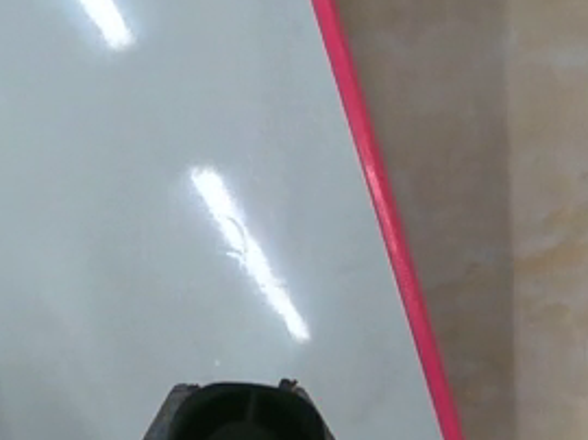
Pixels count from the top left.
From the camera's viewpoint, the farther of point (77, 188) and point (532, 59) is point (532, 59).
From the camera's viewpoint, the farther of point (223, 20) and point (510, 380) is point (510, 380).
From the camera's viewpoint, the farther of point (456, 212) and point (142, 264) is point (456, 212).
The range from the camera to point (308, 436) is 87 millimeters.
